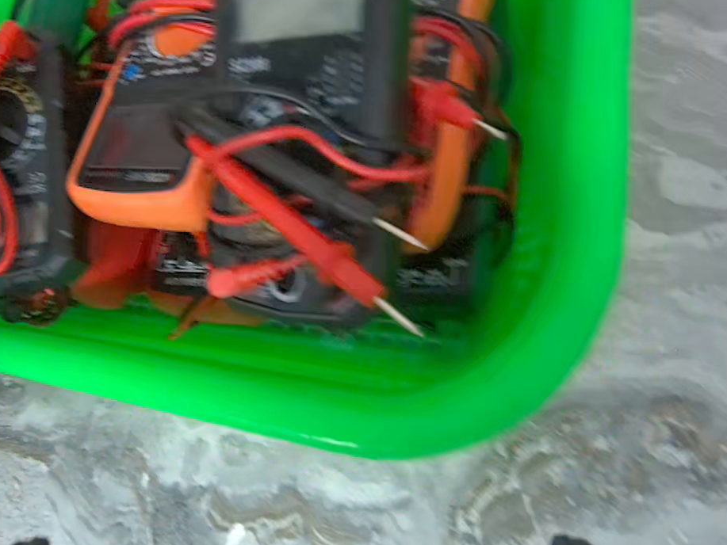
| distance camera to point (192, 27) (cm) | 22.7 |
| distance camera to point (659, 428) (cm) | 22.2 |
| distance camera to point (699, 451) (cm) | 21.7 |
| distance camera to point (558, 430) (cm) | 23.2 |
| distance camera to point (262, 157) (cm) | 16.3 |
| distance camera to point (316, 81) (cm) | 16.5 |
